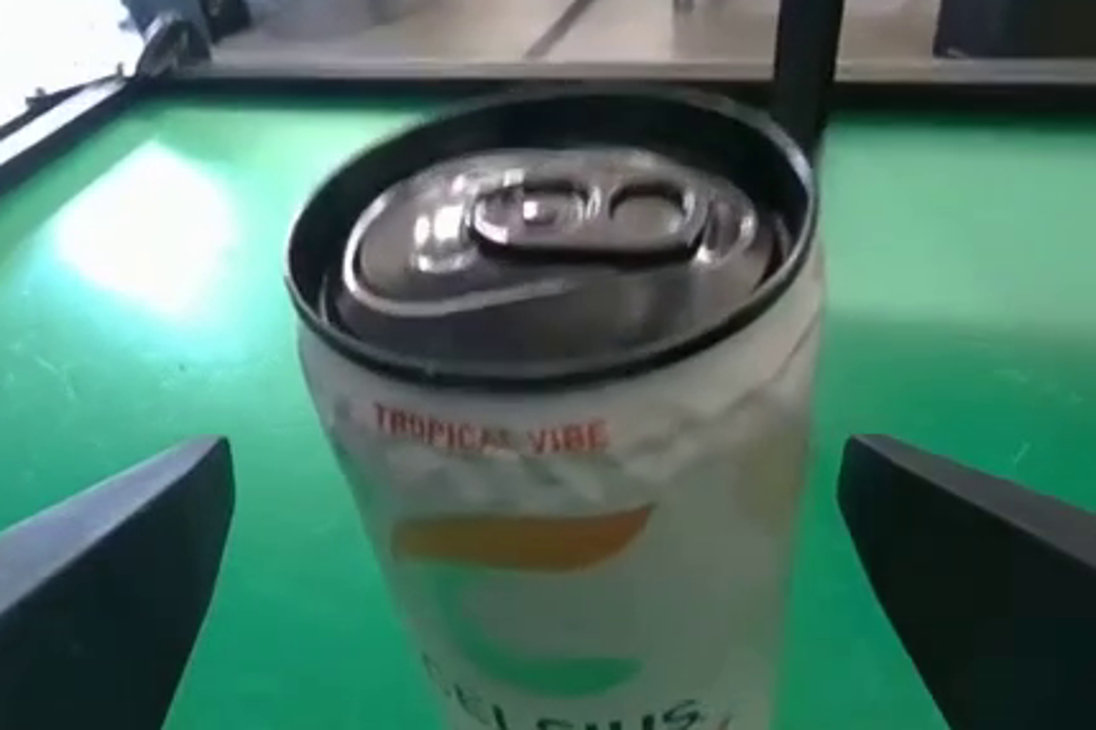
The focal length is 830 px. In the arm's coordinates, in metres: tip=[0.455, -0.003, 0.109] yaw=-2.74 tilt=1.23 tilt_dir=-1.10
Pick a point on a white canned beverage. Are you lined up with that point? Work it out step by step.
White canned beverage: pixel (560, 470)
Spot straight below the gripper: (562, 481)
Gap right in the image ≈ 0.002 m
Gap up in the image ≈ -0.018 m
Image right, in the arm's axes = (cos(yaw), sin(yaw)) = (cos(-2.74), sin(-2.74)) = (-0.920, -0.391)
Image up, in the arm's axes = (-sin(yaw), cos(yaw)) = (0.391, -0.920)
Move = gap right × image right + gap up × image up = 0.002 × (-0.920, -0.391) + (-0.018) × (0.391, -0.920) = (-0.009, 0.016) m
Goal = tip + move = (0.455, -0.003) + (-0.009, 0.016) = (0.446, 0.013) m
Length of the move = √((-0.009)² + 0.016²) = 0.018 m
Lined up (within 0.02 m)? 0.018 < 0.02, so yes
